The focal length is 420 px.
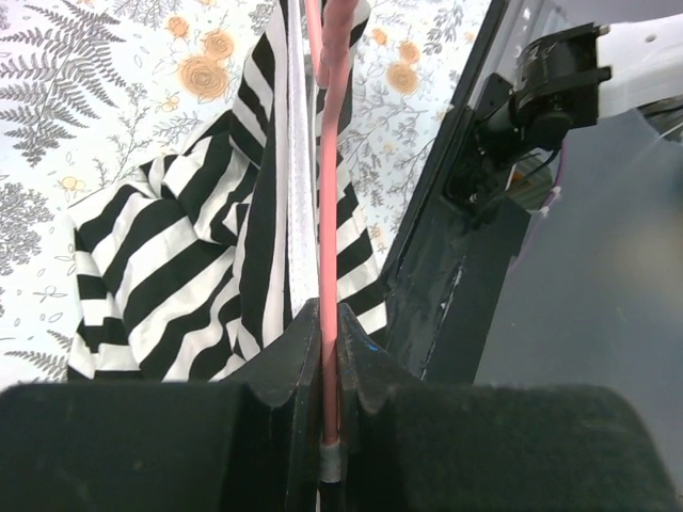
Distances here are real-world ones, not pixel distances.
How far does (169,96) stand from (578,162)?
50.6 centimetres

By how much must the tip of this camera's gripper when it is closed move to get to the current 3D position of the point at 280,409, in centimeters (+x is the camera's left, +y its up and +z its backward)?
(0.6, -0.3, 9.2)

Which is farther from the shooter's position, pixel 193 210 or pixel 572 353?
pixel 572 353

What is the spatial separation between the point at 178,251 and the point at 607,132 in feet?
1.97

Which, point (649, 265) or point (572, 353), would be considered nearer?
point (572, 353)

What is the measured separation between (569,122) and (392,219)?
0.18m

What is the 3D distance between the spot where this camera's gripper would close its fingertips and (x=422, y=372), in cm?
27.9

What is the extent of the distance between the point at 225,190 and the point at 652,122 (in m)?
0.67

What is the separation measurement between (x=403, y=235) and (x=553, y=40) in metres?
0.22

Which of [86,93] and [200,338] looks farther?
[86,93]

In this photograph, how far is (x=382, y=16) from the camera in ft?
1.60

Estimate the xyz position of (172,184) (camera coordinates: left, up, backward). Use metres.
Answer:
(0.121, 0.057, -0.314)

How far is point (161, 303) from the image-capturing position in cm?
31.0

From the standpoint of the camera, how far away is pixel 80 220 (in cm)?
30.8

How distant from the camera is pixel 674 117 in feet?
2.15

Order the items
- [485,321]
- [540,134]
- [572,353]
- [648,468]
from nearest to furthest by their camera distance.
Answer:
1. [648,468]
2. [540,134]
3. [485,321]
4. [572,353]

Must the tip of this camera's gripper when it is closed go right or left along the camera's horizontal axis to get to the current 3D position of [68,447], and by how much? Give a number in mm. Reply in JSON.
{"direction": "left", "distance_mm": 18}

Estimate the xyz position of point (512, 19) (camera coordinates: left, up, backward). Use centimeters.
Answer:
(-25.0, 33.4, -57.5)

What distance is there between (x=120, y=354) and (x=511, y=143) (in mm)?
423

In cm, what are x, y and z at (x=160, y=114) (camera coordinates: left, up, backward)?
(15.2, 12.8, -36.7)

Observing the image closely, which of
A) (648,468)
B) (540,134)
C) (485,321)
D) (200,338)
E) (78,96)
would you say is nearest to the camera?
(648,468)

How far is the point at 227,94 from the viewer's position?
39.4 centimetres

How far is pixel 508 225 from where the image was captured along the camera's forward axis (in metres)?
0.48

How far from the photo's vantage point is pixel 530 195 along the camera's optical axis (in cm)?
50.3

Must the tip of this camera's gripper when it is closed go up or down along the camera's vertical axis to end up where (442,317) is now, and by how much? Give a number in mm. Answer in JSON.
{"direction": "down", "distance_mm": 40}

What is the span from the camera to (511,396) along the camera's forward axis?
0.108 ft

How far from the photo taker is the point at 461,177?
18.32 inches
